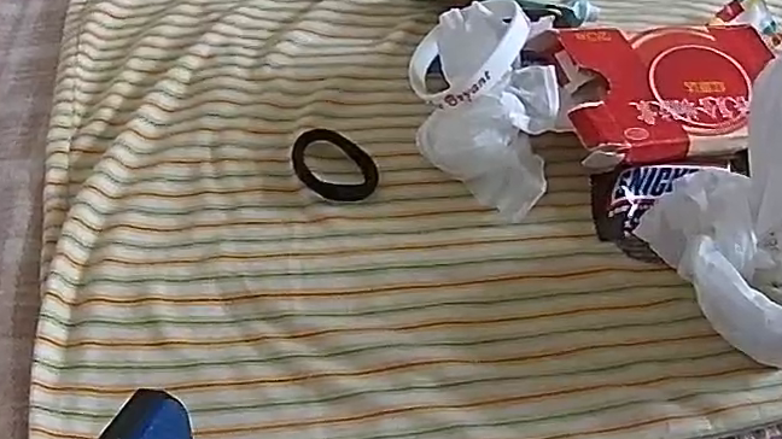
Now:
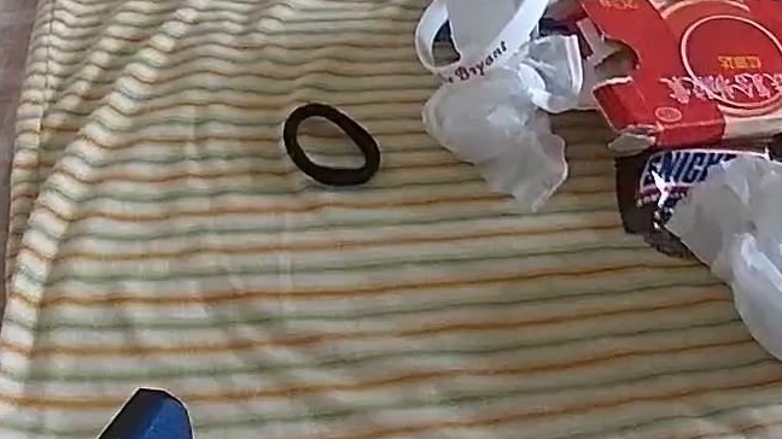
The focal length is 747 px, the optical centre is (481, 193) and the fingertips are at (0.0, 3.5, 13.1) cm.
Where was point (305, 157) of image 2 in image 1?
[311, 176]
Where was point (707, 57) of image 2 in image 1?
[674, 82]
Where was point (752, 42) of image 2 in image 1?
[717, 69]
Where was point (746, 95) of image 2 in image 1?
[709, 116]
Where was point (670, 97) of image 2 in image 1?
[637, 118]
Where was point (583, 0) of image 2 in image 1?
[560, 34]
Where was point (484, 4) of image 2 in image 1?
[470, 38]
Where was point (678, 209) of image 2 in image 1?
[645, 218]
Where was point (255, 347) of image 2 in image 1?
[268, 341]
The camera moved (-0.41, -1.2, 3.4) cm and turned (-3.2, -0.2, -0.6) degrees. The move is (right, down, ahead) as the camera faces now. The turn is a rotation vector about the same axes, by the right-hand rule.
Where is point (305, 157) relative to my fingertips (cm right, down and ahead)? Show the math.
In image 1: (311, 176)
Lens distortion: small
Corrected for the turn = (311, 176) rotated by (3.2, 0.2, 0.6) degrees = (314, 132)
Parallax in y = 132 − 157 = -25 px
Pixels from centre = 132 − 193 = -61 px
Depth = (focal length × move down − pixels from centre × move ahead) / parallax = (747 × (-1.2) − (-61) × 3.4) / (-25) = (-896.4 − (-207.4)) / (-25) = -689 / (-25) = 27.6 cm
Right of the camera = (x − centre x) × depth / focal length = (305 − 481) × 27.6 / 747 = -6.5 cm
Down from the camera = (y − centre y) × depth / focal length = (157 − 193) × 27.6 / 747 = -1.3 cm
From the fingertips = (right, down, depth) − fingertips = (-6.5, -1.3, 27.6) − (0.0, 3.5, 13.1) = (-6.5, -4.8, 14.5) cm
Between the fingers? no
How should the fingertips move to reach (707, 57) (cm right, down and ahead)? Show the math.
In image 1: (674, 82)
Lens distortion: too large to triangulate
Depth by eye ≈ 31.5 cm
Right of the camera ≈ 10.0 cm
Down from the camera ≈ -6.0 cm
From the fingertips = (right, down, depth) − fingertips = (10.0, -6.0, 31.5) − (0.0, 3.5, 13.1) = (10.0, -9.5, 18.4) cm
Between the fingers? no
